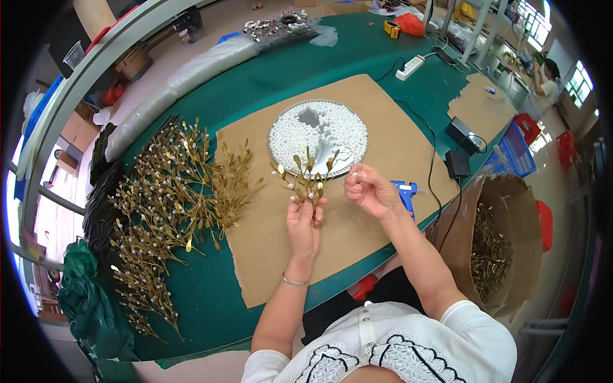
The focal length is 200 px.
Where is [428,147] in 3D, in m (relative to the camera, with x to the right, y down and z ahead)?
(0.348, -0.118, 0.484)

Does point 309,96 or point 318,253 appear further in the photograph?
point 309,96

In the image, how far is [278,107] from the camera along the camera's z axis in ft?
1.864

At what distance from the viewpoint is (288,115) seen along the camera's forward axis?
54.2 cm

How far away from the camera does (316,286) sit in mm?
394

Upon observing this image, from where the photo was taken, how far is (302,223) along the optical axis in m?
0.368

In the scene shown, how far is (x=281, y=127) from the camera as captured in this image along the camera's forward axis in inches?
20.79

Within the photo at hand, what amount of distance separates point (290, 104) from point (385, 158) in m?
0.329

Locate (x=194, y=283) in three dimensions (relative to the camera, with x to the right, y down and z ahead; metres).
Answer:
(-0.299, 0.249, 0.408)

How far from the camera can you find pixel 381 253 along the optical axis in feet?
1.347

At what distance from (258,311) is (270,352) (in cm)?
14.4

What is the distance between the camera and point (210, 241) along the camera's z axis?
44.7 cm

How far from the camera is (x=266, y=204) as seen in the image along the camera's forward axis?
465mm

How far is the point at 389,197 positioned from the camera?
0.323 m

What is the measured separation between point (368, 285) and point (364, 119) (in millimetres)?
600

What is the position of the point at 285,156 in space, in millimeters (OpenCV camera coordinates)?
(-57, -80, 494)

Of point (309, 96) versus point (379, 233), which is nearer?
point (379, 233)

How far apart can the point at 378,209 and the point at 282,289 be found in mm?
239

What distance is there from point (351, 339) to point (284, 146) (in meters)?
0.460

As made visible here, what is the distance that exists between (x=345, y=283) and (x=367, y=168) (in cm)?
24.8
